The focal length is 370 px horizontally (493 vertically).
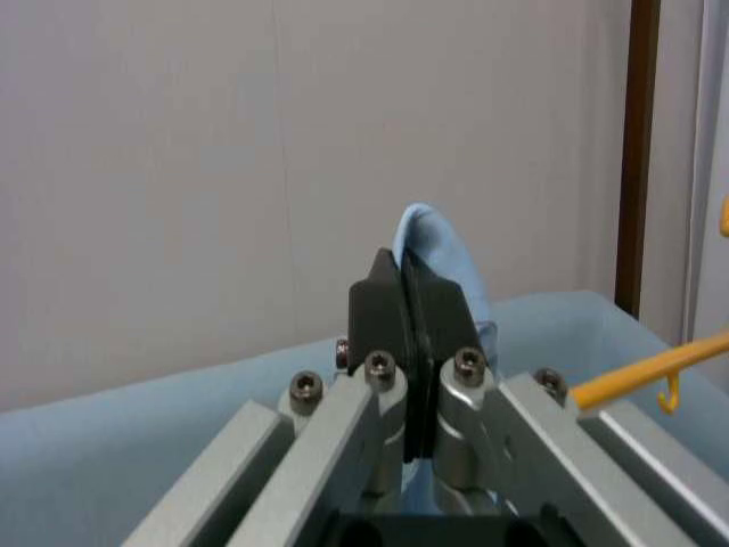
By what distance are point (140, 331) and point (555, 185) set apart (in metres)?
0.92

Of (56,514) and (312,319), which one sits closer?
(56,514)

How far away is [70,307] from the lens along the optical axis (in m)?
0.62

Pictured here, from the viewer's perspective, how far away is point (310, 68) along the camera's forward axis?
685mm

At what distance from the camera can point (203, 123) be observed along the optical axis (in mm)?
634

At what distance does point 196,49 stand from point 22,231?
1.166 ft

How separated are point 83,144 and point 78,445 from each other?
1.143 ft

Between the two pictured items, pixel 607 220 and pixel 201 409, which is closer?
pixel 201 409

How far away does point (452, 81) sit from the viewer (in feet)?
2.55

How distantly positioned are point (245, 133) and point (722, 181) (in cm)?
117.5

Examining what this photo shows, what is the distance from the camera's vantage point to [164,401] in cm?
57.2

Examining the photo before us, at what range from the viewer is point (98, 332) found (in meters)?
0.64

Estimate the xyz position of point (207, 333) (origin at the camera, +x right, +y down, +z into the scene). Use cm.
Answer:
(-28.5, 8.0, 68.3)

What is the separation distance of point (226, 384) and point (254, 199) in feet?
0.84

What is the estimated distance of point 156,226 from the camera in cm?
62.8

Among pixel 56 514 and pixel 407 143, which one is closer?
pixel 56 514

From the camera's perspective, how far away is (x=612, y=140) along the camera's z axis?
90.4 cm

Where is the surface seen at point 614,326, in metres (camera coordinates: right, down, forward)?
(0.525, 0.079, 0.759)

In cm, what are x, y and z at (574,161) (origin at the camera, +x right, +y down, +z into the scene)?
(51.8, -20.8, 89.1)

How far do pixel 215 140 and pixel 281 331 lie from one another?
0.954ft

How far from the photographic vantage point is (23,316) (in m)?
0.61
